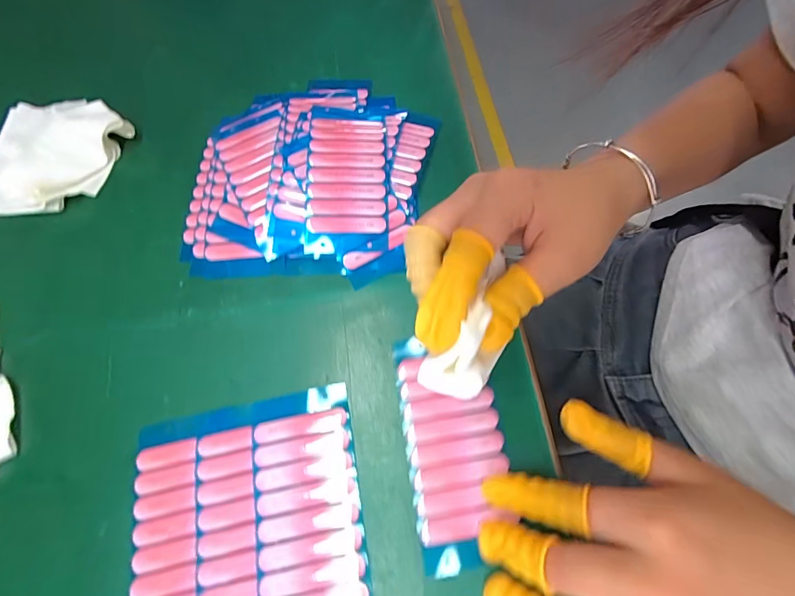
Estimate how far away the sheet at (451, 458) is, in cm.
23.6
